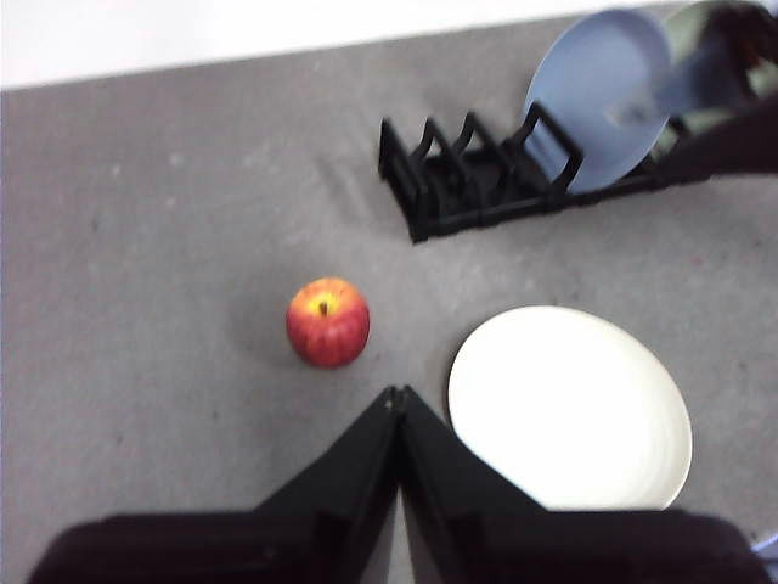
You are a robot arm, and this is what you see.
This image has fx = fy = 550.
1. Of the plate and the rack, which one is farther from the camera? Reply in plain English.
The rack is further away.
2. teleop here, will the apple fit between the pads at 9 centimeters open?
yep
3. How far away does the apple sit from the point where this was shot in centimeters? Reply in plain English.
Estimated at 45.0 centimeters.
